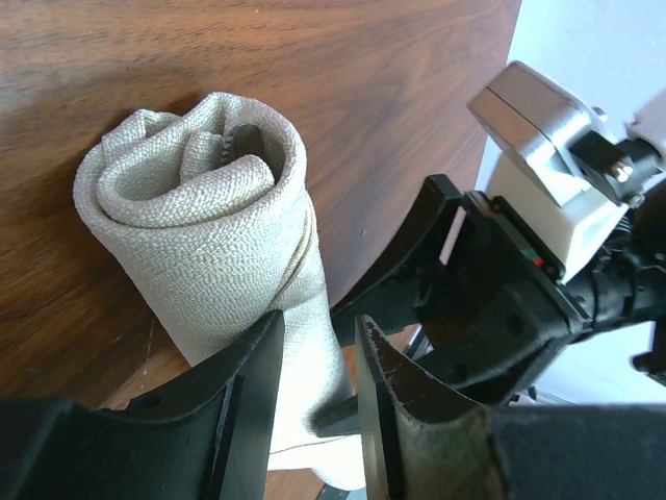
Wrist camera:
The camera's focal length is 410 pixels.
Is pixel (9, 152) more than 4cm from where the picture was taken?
yep

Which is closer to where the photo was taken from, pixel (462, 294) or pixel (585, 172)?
pixel (585, 172)

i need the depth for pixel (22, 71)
7.8cm

